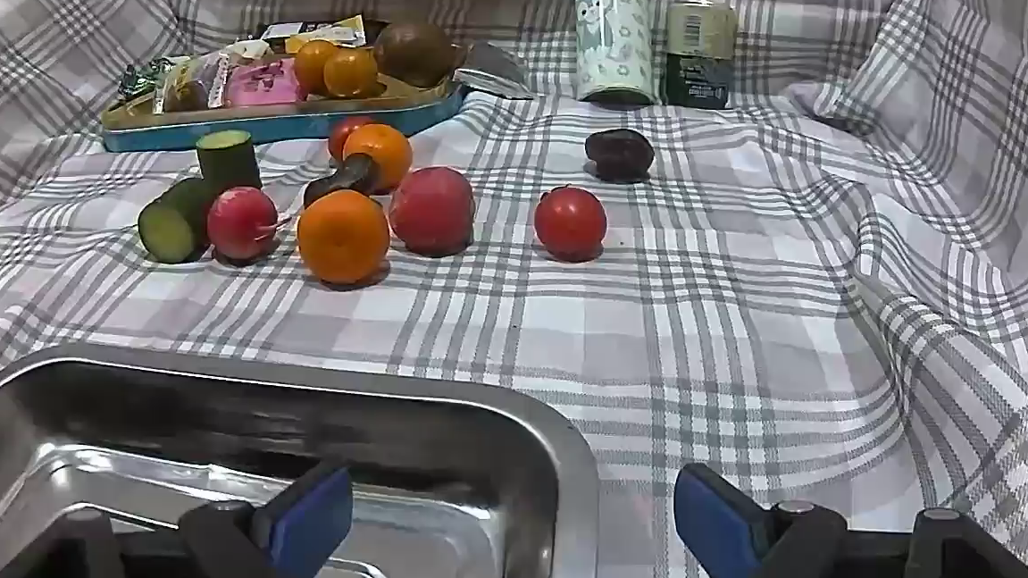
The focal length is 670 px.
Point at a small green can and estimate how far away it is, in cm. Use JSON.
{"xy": [700, 36], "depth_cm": 51.2}
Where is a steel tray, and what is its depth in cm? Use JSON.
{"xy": [467, 548], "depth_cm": 20.8}
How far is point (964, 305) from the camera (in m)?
0.290
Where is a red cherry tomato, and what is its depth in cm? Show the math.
Pixel: (572, 221)
Edge pixels: (534, 215), (605, 232)
Size in pixels = √((605 - 534)² + (232 - 215)²) = 73 px
Physical size ≈ 3.5 cm
Depth = focal length · physical size / size in pixels = 670 · 3.5 / 73 = 32.1 cm
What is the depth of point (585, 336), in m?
0.271
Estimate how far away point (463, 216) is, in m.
0.320
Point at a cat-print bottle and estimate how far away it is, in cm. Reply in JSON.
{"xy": [611, 12], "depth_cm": 51.5}
